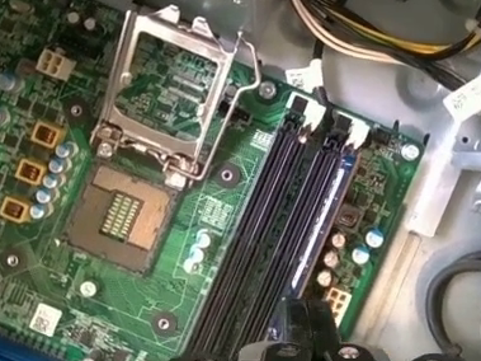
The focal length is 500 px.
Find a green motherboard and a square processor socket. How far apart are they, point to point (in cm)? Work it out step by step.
Green motherboard: pixel (66, 251), depth ≈ 23.1 cm
Square processor socket: pixel (121, 217), depth ≈ 23.1 cm
Difference across the image ≈ 3.0 cm
Depth difference = 23.1 − 23.1 = 0.0 cm
Distance = √(difference across the image² + depth difference²) = √(3.0² + 0.0²) = 3.0 cm
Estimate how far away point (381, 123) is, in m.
0.245
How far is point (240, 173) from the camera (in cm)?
23.3
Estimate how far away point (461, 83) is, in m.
0.232
